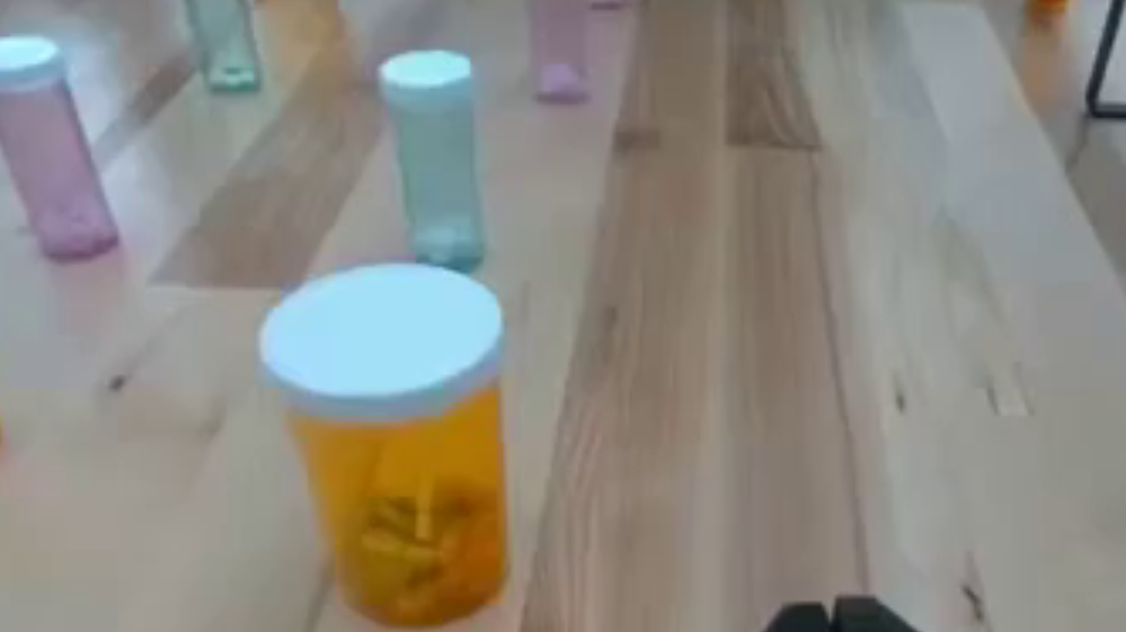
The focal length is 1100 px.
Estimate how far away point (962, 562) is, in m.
0.263
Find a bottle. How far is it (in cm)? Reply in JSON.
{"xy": [424, 72], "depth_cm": 31.1}
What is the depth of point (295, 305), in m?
0.212
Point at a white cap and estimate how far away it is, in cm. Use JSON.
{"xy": [387, 332], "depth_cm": 20.7}
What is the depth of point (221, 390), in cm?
29.6
